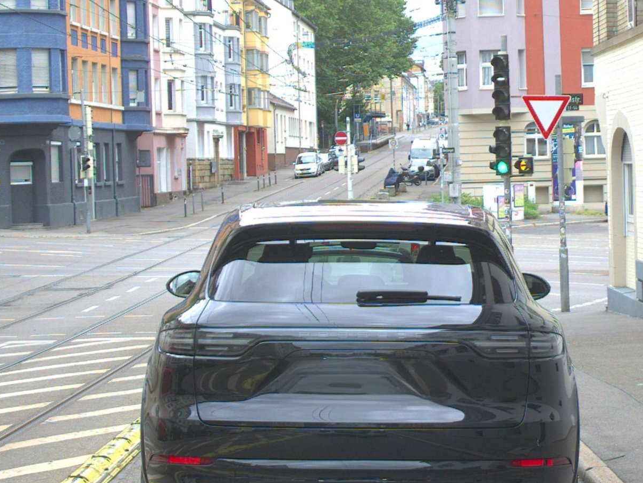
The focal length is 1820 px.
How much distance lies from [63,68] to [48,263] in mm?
23220

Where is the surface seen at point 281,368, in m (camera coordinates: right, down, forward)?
(-0.16, 0.52, 7.49)

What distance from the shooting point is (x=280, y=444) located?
7420 millimetres

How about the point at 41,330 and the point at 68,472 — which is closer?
the point at 68,472

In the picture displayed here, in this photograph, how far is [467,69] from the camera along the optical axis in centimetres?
6974

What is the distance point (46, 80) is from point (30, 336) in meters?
46.1

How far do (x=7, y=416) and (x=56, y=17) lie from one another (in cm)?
5795

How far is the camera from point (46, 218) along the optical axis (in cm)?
7379

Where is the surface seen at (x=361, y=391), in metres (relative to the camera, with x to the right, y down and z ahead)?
(0.16, 0.60, 7.41)

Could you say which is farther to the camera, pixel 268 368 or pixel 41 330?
pixel 41 330

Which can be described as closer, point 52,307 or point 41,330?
point 41,330

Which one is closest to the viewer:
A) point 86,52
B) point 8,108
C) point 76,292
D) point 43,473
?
point 43,473

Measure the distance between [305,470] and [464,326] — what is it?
0.87 meters

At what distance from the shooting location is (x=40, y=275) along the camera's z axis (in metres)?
45.1

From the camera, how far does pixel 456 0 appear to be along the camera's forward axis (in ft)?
229

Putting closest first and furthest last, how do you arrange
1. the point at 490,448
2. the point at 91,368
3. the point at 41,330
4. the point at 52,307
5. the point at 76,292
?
the point at 490,448 < the point at 91,368 < the point at 41,330 < the point at 52,307 < the point at 76,292

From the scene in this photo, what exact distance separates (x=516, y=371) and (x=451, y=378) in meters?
0.28

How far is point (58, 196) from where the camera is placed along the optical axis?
242 feet

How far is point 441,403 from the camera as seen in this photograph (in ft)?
23.7

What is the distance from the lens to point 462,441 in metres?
7.39

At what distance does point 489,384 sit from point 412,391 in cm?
32

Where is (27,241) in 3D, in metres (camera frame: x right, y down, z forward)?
(-9.46, 0.00, 59.13)

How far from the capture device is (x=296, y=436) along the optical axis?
742 centimetres
